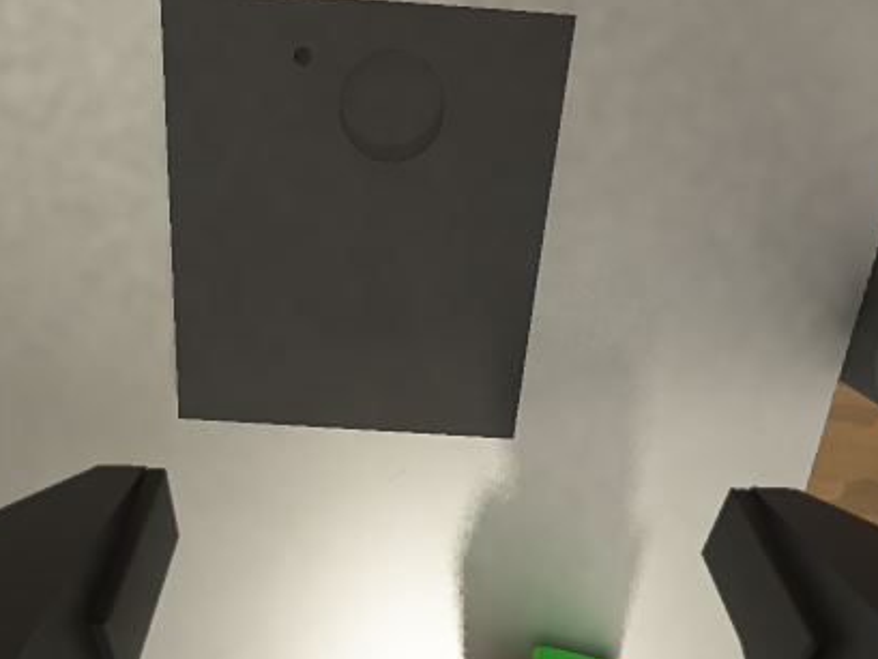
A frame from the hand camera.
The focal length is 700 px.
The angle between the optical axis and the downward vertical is 19 deg.
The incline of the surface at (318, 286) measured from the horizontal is 0 deg.
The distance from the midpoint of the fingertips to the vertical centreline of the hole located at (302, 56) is 0.082 meters.
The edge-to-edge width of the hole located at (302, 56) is 0.008 meters.
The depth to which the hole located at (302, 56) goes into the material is 0.004 meters.
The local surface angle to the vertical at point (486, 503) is 90 deg.
